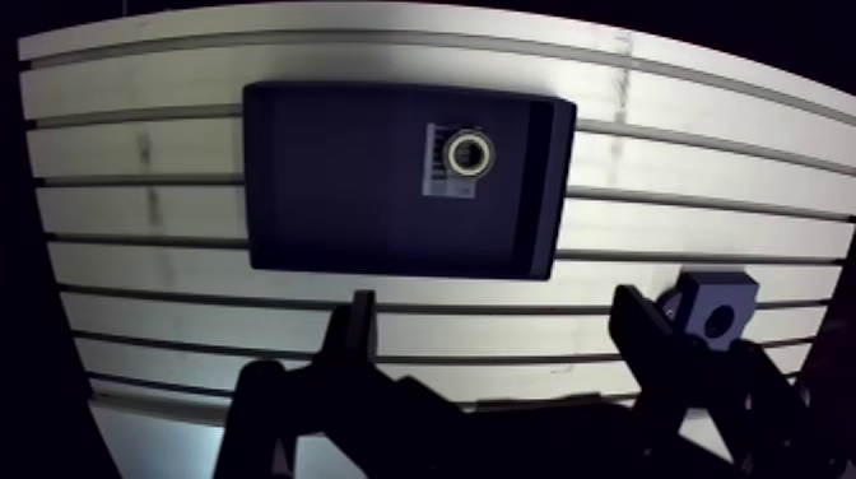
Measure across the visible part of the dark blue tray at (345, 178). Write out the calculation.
Physical span ≈ 20.9 cm
Edge pixels: (244, 173), (566, 187)
Apparent span = √((566 − 244)² + (187 − 173)²) = 322 px
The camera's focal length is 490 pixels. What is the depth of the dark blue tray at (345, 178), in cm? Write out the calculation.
Depth = focal length × physical span ÷ apparent span = 490 × 20.9 ÷ 322 = 31.8 cm
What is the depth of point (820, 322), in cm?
40.8
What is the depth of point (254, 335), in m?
0.384
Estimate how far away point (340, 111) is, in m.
0.311
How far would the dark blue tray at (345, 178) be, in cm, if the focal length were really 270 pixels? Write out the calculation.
Depth = focal length × physical span ÷ apparent span = 270 × 20.9 ÷ 322 = 17.5 cm
